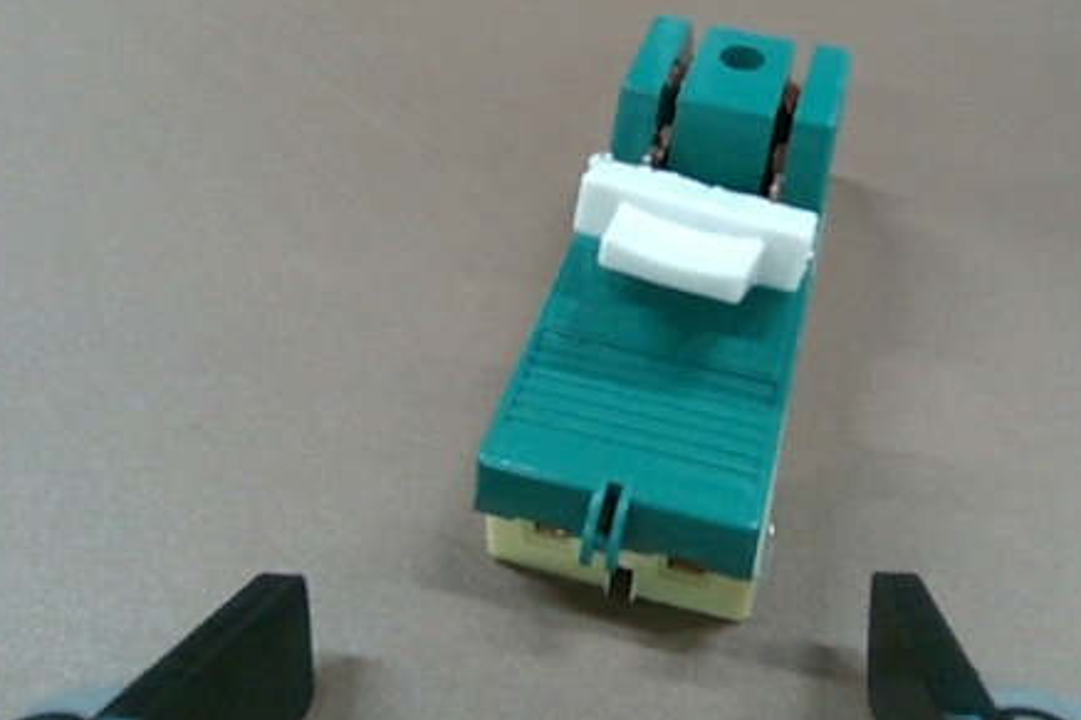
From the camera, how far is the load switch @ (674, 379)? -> 15.1 cm.
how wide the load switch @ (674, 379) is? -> 4.2 cm.
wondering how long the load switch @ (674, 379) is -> 10.8 cm.
